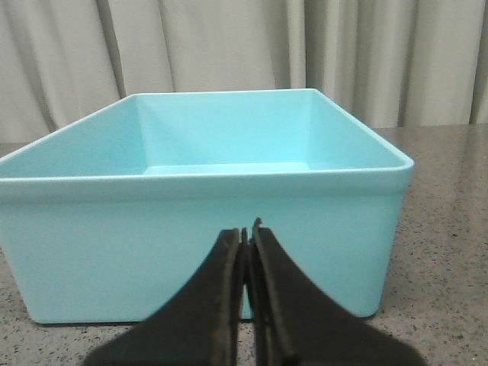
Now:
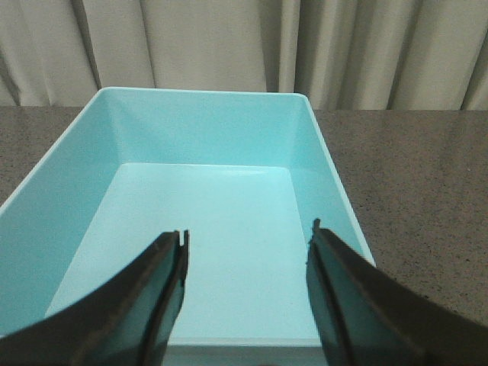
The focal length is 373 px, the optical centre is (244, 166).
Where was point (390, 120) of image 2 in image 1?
[404, 132]
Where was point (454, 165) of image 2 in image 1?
[473, 157]
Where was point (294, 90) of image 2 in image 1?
hidden
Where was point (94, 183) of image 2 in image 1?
[123, 168]
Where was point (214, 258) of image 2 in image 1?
hidden
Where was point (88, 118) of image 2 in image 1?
[121, 109]
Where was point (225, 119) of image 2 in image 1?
[243, 116]
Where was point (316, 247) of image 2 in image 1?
on the gripper
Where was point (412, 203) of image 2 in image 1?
[433, 181]
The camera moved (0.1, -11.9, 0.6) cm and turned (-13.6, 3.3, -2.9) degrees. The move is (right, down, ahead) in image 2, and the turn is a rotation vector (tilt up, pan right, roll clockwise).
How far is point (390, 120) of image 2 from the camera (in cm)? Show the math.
Match in image 1: (404, 132)
Lens distortion: small
Without the rotation = (404, 132) rotated by (13.6, -3.3, 2.9) degrees = (390, 49)
Shift in y = 49 - 120 = -71 px
Pixels from centre = 49 - 166 = -117 px
Depth = (focal length · move down - pixels from centre · move ahead) / shift = (373 · (-11.9) - (-117) · 0.6) / (-71) = (-4438.7 - (-70.2)) / (-71) = -4368.5 / (-71) = 61.5 cm
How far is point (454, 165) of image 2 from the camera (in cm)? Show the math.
Match in image 1: (473, 157)
Lens distortion: small
Without the rotation = (473, 157) rotated by (13.6, -3.3, 2.9) degrees = (453, 79)
Shift in y = 79 - 165 = -86 px
Pixels from centre = 79 - 166 = -87 px
Depth = (focal length · move down - pixels from centre · move ahead) / shift = (373 · (-11.9) - (-87) · 0.6) / (-86) = (-4438.7 - (-52.2)) / (-86) = -4386.5 / (-86) = 51.0 cm
